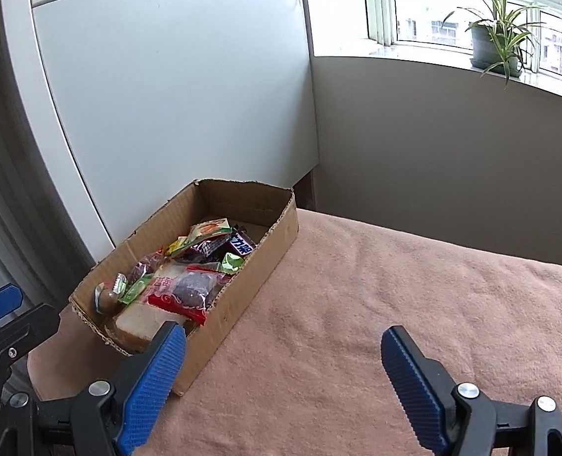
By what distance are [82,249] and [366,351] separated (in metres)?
0.37

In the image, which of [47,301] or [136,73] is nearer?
[136,73]

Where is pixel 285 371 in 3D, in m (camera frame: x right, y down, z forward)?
(0.004, 0.129, 0.252)

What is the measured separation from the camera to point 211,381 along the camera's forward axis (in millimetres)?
250

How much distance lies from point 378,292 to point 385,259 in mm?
51

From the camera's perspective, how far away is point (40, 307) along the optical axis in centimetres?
12.0

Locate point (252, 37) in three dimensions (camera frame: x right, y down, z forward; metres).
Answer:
(-0.056, -0.378, 0.517)

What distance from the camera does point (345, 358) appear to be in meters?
0.25

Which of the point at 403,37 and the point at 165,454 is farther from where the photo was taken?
the point at 403,37

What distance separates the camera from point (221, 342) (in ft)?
0.91

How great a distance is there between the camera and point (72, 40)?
9.86 inches

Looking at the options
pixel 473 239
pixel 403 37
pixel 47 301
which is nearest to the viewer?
pixel 47 301

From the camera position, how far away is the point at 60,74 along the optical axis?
25.6 cm

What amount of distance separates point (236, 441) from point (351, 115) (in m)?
0.74

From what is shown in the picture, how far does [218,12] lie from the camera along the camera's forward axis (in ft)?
1.41

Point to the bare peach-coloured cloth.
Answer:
(378,330)

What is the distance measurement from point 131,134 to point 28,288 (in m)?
0.32

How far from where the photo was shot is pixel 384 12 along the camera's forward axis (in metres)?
1.06
